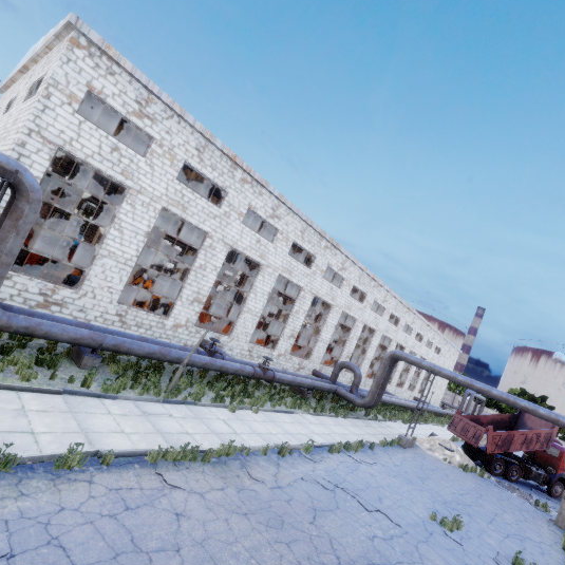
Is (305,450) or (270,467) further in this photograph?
(305,450)

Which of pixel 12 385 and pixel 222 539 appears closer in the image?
pixel 222 539

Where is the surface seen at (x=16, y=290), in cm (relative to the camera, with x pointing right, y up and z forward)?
(-1033, -39, 1394)

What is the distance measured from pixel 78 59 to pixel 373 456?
20536 mm

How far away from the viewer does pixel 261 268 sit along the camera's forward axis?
22.2m

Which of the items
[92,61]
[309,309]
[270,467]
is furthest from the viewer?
[309,309]

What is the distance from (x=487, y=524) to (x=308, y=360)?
1693 centimetres

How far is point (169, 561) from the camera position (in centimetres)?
545

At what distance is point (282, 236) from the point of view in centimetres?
2277

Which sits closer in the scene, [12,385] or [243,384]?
[12,385]

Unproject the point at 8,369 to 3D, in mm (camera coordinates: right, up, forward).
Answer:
(-7583, -2454, 9865)

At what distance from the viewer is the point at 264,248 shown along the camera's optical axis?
2197cm

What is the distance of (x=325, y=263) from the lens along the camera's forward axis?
2656 cm

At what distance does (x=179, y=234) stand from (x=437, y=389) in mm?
47178

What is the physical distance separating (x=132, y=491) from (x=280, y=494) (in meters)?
3.87

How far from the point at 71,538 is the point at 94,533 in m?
0.34

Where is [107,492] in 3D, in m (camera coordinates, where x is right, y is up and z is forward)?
(-3.30, -4.01, 6.48)

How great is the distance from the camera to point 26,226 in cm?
1008

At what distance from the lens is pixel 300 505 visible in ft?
28.4

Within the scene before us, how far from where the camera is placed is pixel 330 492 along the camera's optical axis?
10.0 meters

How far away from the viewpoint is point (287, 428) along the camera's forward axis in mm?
14460

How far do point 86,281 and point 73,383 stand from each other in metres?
6.35

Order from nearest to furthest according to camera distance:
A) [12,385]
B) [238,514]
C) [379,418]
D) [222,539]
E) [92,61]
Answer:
[222,539]
[238,514]
[12,385]
[92,61]
[379,418]
